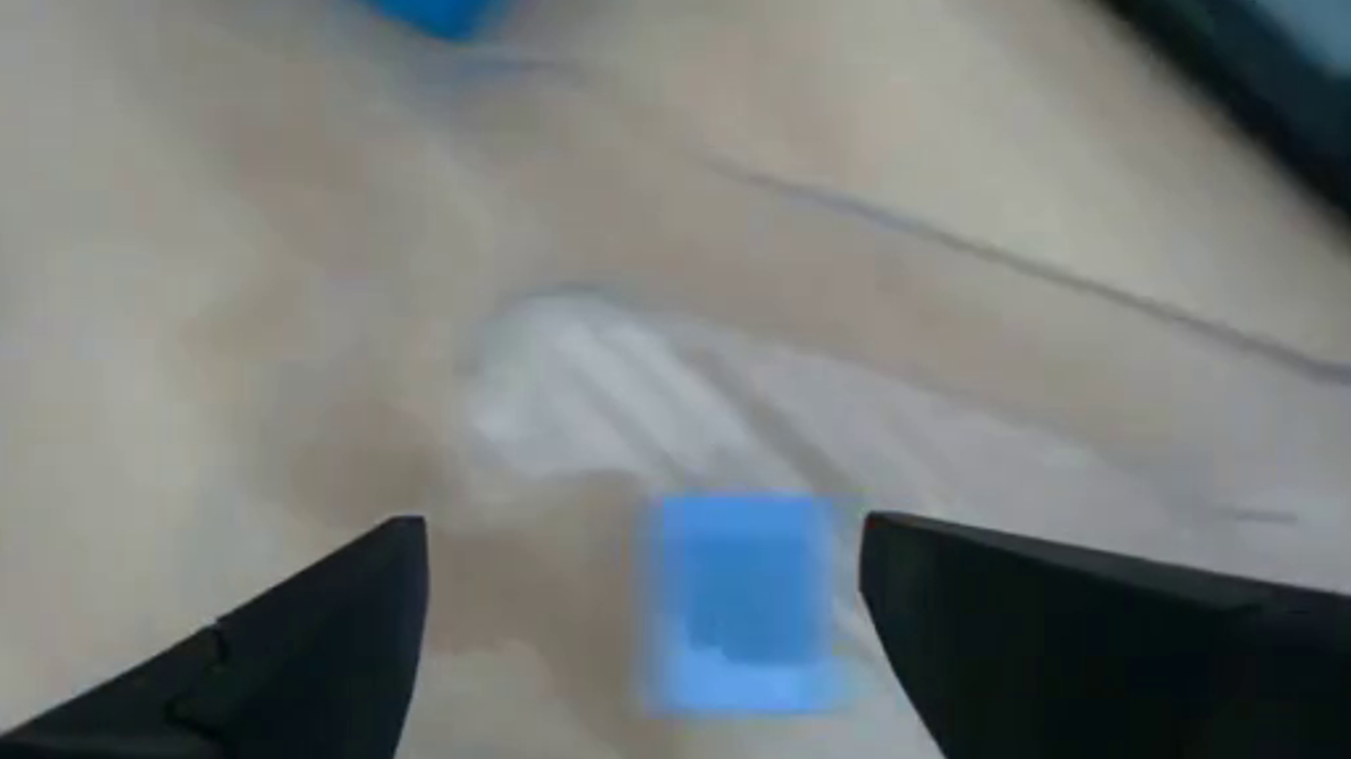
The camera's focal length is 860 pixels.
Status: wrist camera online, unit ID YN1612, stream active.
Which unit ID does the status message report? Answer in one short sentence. The unit ID is YN1612.
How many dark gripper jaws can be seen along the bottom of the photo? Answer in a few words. Two gripper jaws
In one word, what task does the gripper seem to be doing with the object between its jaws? Grasping
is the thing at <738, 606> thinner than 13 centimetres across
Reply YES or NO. YES.
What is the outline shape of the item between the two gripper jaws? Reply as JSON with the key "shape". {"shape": "rectangle"}
